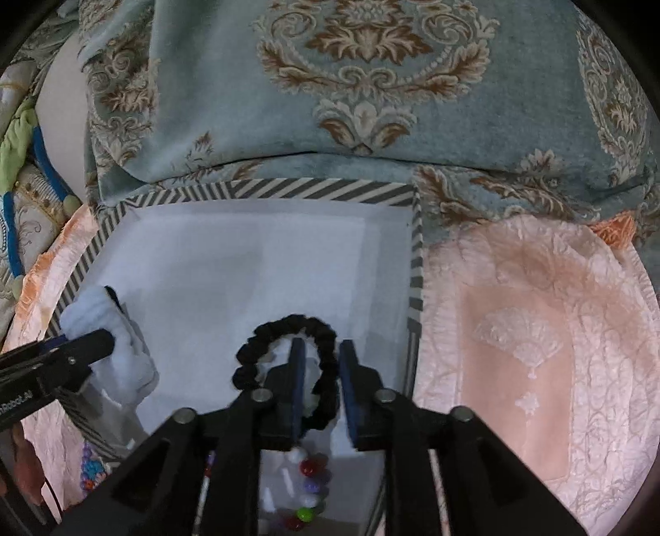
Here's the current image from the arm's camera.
Query: Tell me which of point column 477, row 193 and point column 279, row 130 sits nearer to the lens.
Result: Point column 477, row 193
Query: Compute the norm of the vector from point column 134, row 321 to point column 444, row 260.
Result: Around 252 millimetres
Query: How far is the black scrunchie at pixel column 288, row 330 from point column 460, row 346?
Result: Around 101 millimetres
Query: What distance separates point column 460, row 346 from the camera?
Result: Around 127 millimetres
Query: How far is the black scrunchie at pixel column 288, row 330 from where the picture was taken?
Result: Around 141 millimetres
Query: Distance of point column 134, row 321 from the lens?
Result: Around 172 millimetres
